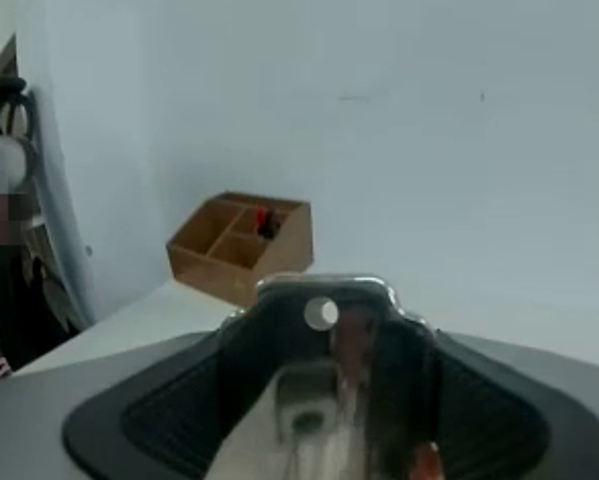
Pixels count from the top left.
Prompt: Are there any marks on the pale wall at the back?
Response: Yes, it has a couple of small, faint dark marks on it.

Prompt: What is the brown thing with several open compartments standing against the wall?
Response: It is a desk organizer box.

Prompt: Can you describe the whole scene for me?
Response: A brown organizer with a few small items inside sits on a white surface near a corner of pale walls. A dark gripper with a shiny, clear-looking part fills the bottom of the view. Some dark, cluttered items are partly visible along the left edge.

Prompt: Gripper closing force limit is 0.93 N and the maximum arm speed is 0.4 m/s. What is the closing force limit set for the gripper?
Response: The gripper closing force limit is 0.93 N.

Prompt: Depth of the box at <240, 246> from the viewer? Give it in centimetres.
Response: 49

